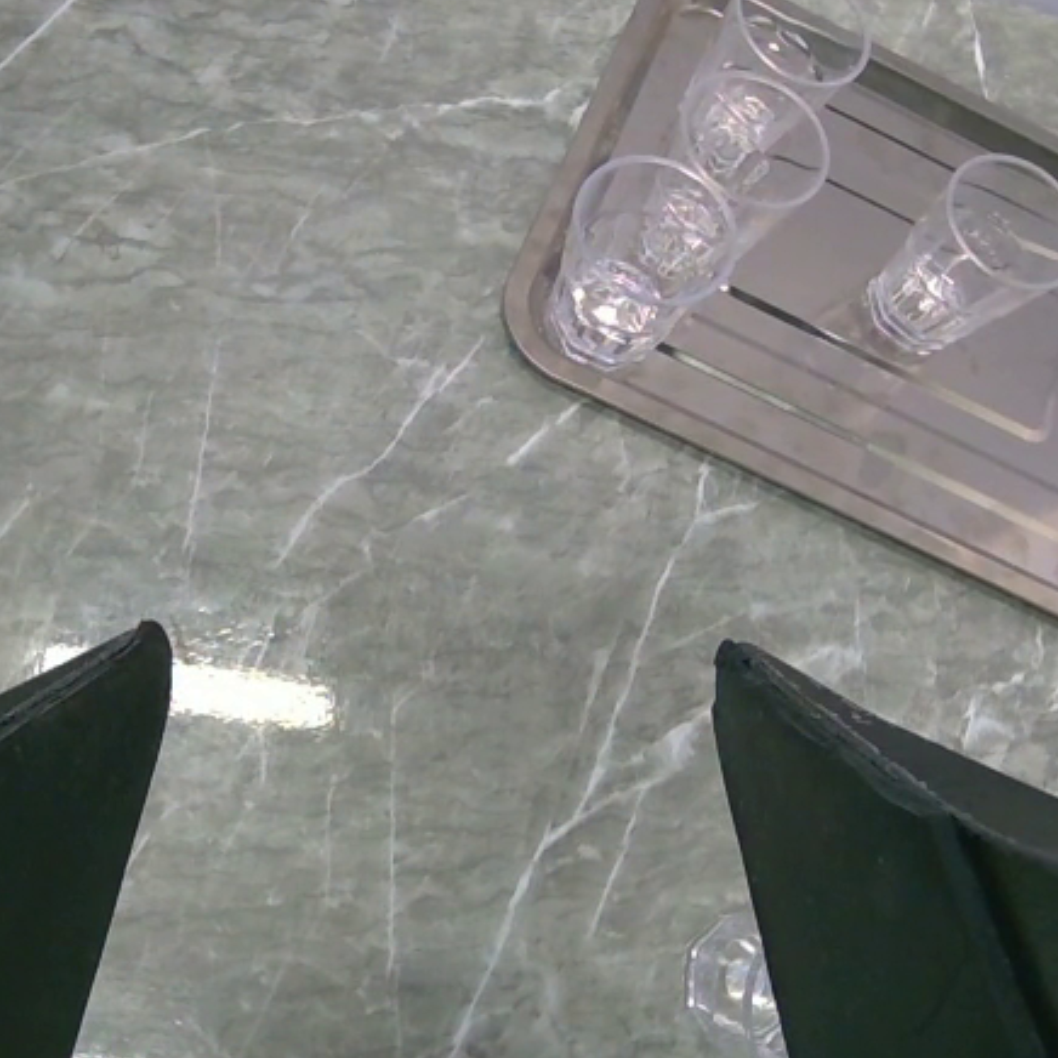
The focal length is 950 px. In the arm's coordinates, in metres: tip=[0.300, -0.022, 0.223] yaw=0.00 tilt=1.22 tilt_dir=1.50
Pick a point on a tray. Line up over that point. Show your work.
Tray: pixel (1049, 454)
Spot straight below the gripper: (342, 779)
Error right in the image ≈ 0.322 m
Error up in the image ≈ 0.159 m
Image right, in the arm's axes = (cos(yaw), sin(yaw)) = (cos(0.00), sin(0.00)) = (1.000, 0.000)
Image up, in the arm's axes = (-sin(yaw), cos(yaw)) = (0.000, 1.000)
Move = error right · image right + error up · image up = 0.322 · (1.000, 0.000) + 0.159 · (0.000, 1.000) = (0.322, 0.159) m
Target = tip + move = (0.300, -0.022) + (0.322, 0.159) = (0.622, 0.137) m
Distance to move = √(0.322² + 0.159²) = 0.359 m
Lined up before moving (within 0.02 m)? 0.359 ≥ 0.02, so no
